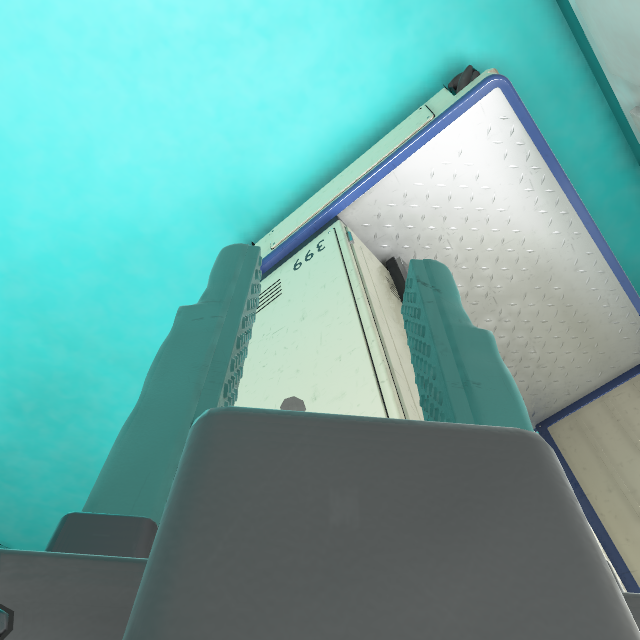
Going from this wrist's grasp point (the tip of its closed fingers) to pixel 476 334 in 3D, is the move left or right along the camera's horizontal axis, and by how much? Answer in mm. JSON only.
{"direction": "right", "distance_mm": 30}

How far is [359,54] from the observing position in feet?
3.353

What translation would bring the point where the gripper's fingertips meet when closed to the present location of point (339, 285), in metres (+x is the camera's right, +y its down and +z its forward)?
(0.024, -0.038, 0.677)

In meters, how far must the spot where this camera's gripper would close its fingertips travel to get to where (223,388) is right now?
0.068

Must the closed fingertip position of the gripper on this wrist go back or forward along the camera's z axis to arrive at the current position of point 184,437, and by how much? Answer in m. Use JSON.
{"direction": "back", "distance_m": 0.075}

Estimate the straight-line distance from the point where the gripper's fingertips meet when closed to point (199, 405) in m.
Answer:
0.076

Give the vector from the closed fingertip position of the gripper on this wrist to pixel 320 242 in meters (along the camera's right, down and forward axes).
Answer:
(-0.003, -0.116, 0.804)

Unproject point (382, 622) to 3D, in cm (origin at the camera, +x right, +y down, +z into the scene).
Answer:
(0.4, 1.8, 3.4)

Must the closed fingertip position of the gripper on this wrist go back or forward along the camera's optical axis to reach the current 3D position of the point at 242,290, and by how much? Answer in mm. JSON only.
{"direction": "back", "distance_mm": 29}

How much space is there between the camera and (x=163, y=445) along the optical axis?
0.091 meters

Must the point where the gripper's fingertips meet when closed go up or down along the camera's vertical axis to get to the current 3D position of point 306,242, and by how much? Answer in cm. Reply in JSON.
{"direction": "up", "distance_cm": 12.2}

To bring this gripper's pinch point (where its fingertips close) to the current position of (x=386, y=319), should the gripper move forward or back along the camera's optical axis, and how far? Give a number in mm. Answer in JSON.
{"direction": "forward", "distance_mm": 630}

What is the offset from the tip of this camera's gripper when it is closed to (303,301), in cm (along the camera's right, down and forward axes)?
(-2.8, -1.6, 71.9)

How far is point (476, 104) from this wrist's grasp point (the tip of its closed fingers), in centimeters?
86.6

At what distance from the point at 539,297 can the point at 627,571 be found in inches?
20.52

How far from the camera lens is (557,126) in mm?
1135

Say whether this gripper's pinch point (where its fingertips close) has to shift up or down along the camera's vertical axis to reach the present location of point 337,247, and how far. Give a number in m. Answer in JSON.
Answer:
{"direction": "up", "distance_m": 0.101}

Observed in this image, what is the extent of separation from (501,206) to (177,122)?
59.3 centimetres

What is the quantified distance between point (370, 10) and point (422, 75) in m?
0.144

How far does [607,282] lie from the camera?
3.811 ft
